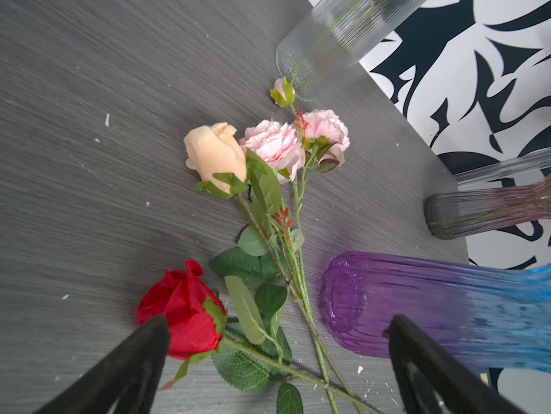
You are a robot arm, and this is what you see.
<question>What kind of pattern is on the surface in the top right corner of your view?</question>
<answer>Black and white swirling shapes</answer>
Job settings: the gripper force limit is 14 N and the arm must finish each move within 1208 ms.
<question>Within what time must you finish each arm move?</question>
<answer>Each arm move must be finished within 1208 ms.</answer>
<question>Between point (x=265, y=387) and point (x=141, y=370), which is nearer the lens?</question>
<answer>point (x=141, y=370)</answer>
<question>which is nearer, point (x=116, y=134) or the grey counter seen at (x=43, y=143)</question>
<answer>the grey counter seen at (x=43, y=143)</answer>
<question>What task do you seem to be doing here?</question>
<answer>Arranging flowers in vases</answer>
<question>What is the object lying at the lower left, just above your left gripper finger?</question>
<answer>It is a red rose, which looks artificial.</answer>
